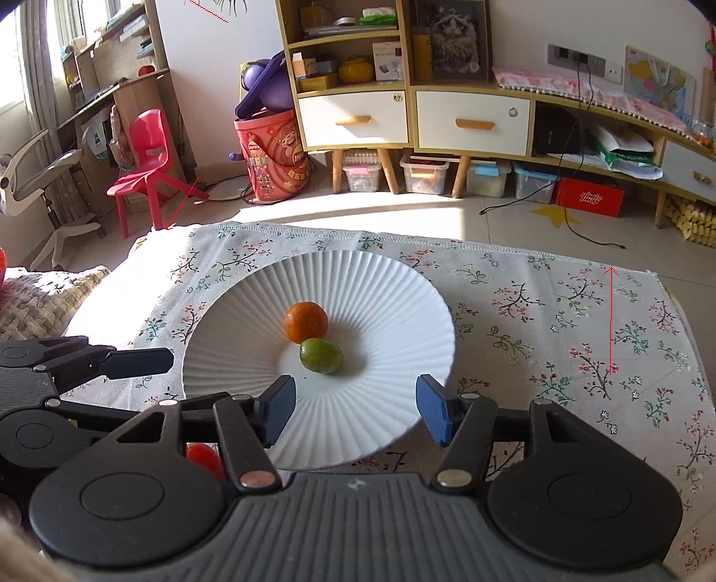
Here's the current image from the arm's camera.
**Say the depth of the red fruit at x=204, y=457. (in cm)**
19.7

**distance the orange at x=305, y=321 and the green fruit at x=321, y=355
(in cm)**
3.2

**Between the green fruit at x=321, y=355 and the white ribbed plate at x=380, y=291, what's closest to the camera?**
green fruit

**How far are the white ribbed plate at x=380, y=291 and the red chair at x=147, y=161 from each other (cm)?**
152.8

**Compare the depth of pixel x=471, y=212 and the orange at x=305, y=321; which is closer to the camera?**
orange at x=305, y=321

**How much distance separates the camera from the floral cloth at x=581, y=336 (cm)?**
26.6

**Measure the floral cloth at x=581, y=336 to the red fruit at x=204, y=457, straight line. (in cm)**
33.8

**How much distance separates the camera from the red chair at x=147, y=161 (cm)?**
123.9

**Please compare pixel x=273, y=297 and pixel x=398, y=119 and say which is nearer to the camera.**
pixel x=273, y=297

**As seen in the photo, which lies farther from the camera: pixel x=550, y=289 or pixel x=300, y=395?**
pixel x=550, y=289

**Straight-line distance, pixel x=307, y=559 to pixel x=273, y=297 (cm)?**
28.3

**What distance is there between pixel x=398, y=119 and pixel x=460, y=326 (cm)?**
90.7

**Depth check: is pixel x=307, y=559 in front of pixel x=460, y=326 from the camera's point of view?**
yes

